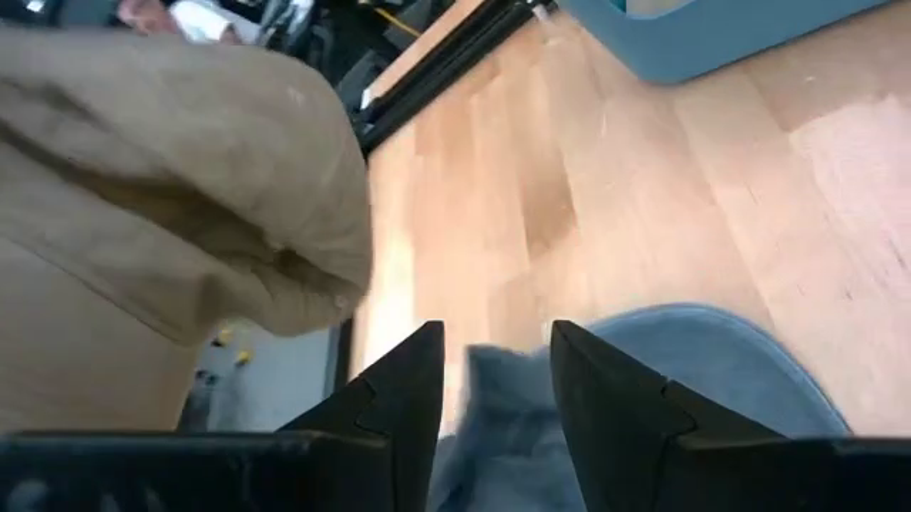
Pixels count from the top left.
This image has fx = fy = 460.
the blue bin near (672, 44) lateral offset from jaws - right 13.2 cm
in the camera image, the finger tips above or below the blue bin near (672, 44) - below
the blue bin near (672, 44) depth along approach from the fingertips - 24.2 cm
